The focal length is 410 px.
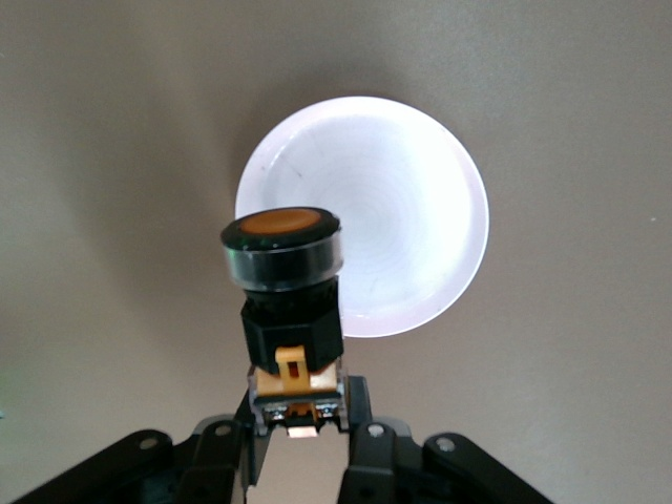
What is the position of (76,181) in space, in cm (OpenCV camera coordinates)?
(-21.6, -6.0, 33.2)

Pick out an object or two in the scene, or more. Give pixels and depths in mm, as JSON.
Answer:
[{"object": "plate", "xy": [405, 200], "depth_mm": 298}, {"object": "switch", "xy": [287, 300], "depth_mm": 115}]

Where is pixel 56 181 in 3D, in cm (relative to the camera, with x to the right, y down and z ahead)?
(-23.4, -6.0, 33.4)

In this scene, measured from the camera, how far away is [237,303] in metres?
0.357

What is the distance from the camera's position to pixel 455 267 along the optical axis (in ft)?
1.003

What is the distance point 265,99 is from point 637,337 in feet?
1.121

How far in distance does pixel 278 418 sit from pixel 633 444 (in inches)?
15.07

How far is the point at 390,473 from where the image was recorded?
94 millimetres

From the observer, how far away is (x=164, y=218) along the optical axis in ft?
1.098

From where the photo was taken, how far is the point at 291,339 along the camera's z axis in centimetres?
11.6

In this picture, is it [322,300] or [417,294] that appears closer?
[322,300]

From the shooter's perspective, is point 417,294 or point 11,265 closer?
point 417,294

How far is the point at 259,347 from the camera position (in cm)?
11.9

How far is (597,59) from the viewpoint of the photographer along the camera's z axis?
9.95 inches

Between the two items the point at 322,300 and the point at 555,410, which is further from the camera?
the point at 555,410

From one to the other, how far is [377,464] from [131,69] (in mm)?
311

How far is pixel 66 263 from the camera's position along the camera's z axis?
364 mm

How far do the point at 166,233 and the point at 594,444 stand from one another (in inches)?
16.65
